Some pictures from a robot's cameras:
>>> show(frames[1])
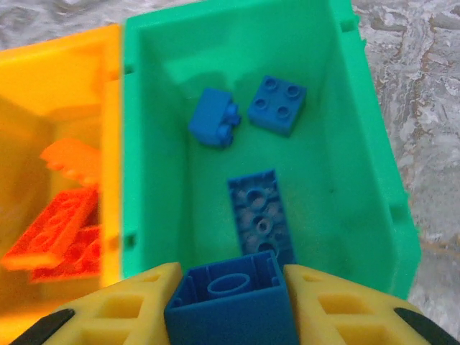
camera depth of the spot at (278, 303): 69 millimeters
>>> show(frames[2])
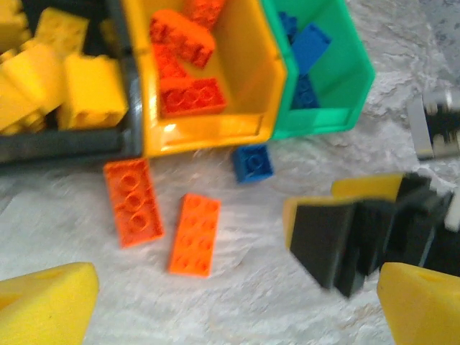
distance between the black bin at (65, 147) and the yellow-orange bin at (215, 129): 112 millimeters
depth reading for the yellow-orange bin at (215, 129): 239 millimeters
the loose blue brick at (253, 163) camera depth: 273 millimeters
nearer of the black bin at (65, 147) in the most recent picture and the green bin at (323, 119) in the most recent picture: The black bin
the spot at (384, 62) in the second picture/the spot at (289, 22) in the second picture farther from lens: The spot at (384, 62) in the second picture
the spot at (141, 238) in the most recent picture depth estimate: 209 millimeters
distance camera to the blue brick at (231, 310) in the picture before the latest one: 69 millimeters
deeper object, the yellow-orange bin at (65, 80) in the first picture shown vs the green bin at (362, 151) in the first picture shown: The yellow-orange bin
